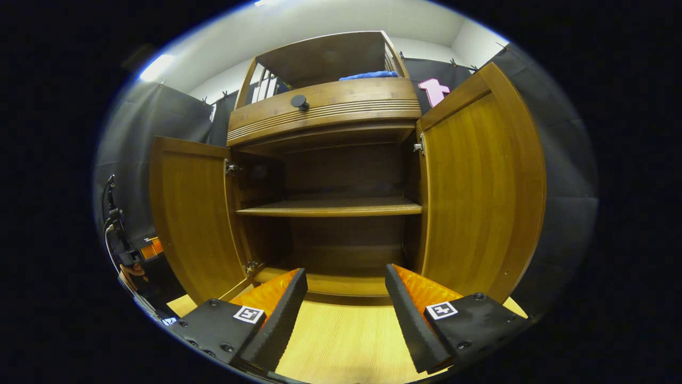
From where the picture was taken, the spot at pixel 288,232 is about 33 inches away.
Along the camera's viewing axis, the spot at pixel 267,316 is 3 inches out.
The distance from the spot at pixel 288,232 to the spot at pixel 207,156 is 23 inches.
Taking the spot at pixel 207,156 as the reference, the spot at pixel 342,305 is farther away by 5 inches.
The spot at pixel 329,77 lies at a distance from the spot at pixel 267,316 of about 47 inches.
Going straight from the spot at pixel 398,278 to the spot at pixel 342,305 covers 20 inches.
